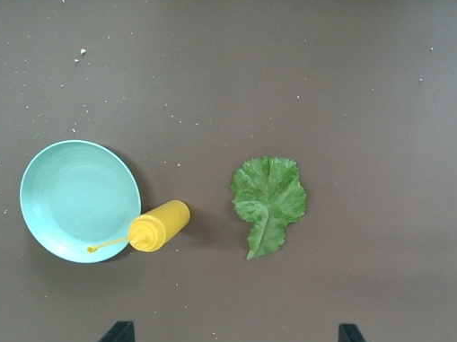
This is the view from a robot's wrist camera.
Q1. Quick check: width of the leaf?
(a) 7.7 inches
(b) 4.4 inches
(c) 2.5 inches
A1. (b) 4.4 inches

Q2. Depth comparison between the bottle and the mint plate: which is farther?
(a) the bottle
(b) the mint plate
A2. (b) the mint plate

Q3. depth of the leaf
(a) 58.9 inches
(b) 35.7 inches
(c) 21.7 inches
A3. (c) 21.7 inches

